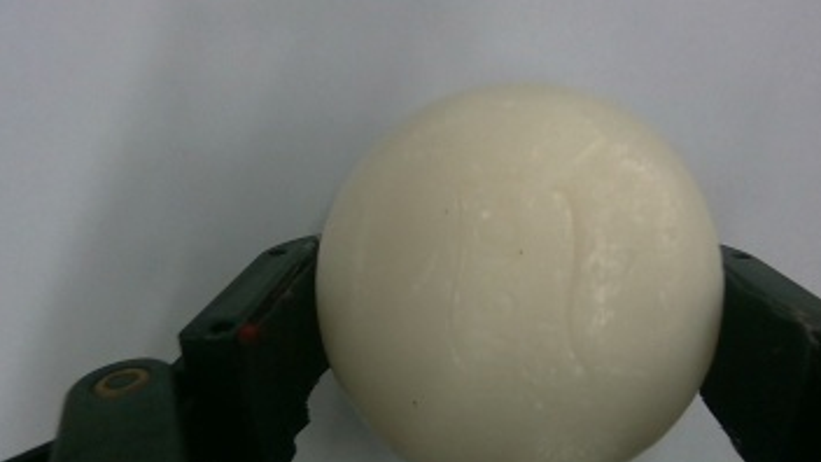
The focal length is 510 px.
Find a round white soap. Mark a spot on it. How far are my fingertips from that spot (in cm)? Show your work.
Where the fingertips would meet: pixel (500, 283), depth ≈ 11.2 cm
Round white soap: pixel (521, 269), depth ≈ 6.8 cm
Forward = object depth - fingertip depth = 6.8 - 11.2 = -4.4 cm
Right of the fingertips ≈ -0.1 cm
Down from the fingertips ≈ -0.4 cm
Straight-line distance = √(forward² + right² + down²) = √((-4.4)² + (-0.1)² + (-0.4)²) = 4.4 cm
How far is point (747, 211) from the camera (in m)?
0.114
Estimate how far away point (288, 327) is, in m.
0.076
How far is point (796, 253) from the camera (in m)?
0.114
